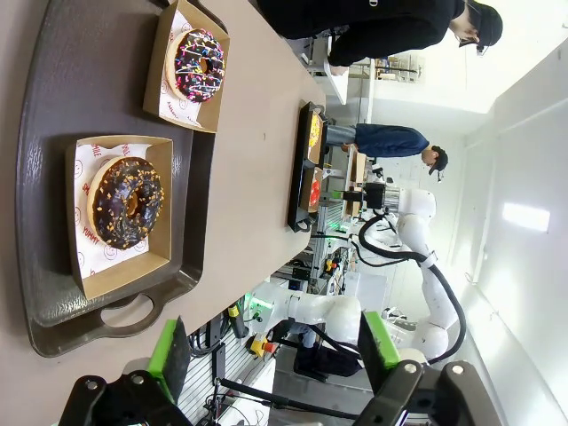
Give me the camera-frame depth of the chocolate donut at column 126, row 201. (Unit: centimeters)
roughly 27.5 centimeters
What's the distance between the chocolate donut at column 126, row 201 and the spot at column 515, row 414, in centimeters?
roughly 295.5 centimeters
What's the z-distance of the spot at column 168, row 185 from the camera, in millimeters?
roughly 345 millimeters
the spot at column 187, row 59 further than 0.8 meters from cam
no
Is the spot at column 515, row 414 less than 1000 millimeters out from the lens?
no
